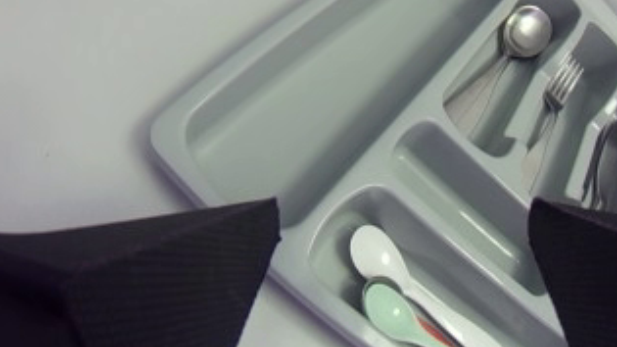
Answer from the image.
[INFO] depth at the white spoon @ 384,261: 0.235 meters.
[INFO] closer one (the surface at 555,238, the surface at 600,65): The surface at 555,238.
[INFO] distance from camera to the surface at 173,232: 0.072 meters.
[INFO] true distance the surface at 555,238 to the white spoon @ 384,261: 0.155 meters.
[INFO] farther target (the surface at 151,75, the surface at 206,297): The surface at 151,75.
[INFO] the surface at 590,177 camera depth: 0.323 meters.
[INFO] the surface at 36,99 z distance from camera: 0.216 meters.
